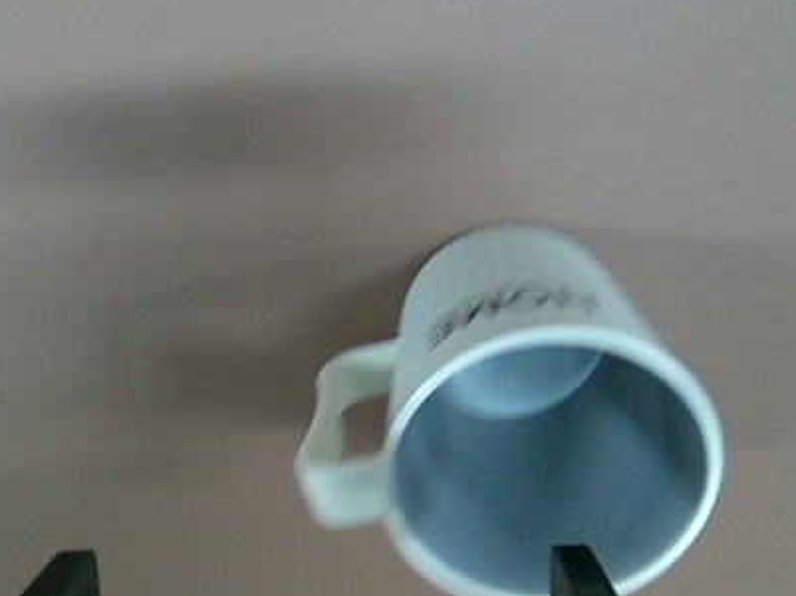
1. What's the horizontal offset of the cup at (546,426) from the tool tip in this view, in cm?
Right 7.3 centimeters
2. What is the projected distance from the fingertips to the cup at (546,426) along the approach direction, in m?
0.112 meters
